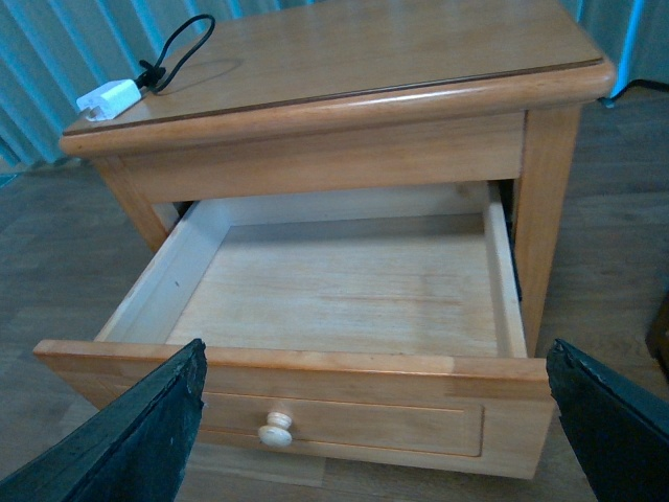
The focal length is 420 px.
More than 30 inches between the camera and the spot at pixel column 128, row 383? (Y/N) N
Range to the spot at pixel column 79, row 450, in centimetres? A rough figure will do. 6 centimetres
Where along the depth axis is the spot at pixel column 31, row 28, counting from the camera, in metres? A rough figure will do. 1.25 metres
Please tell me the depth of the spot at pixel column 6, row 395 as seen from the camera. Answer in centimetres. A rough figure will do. 85 centimetres
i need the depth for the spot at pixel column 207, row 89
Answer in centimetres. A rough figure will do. 40 centimetres
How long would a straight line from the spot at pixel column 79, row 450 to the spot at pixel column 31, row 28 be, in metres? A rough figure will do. 1.65 metres
